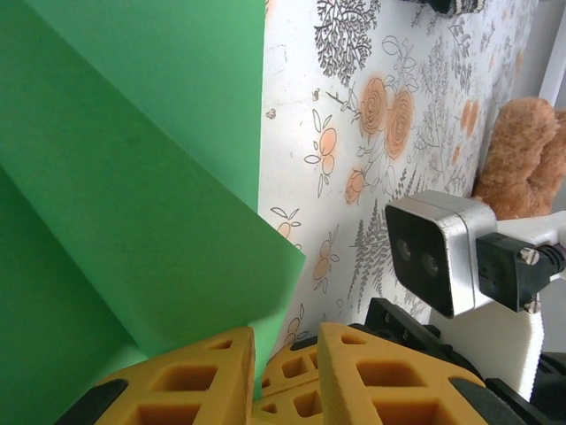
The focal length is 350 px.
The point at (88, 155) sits 2.5 inches from the camera.
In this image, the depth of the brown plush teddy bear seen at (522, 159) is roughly 16.6 inches.
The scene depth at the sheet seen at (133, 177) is 2.7 inches.
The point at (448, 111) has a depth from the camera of 11.1 inches.
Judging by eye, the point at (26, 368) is 2.7 inches from the camera.
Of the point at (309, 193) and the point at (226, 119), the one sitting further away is the point at (309, 193).
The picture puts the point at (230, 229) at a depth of 3.3 inches.
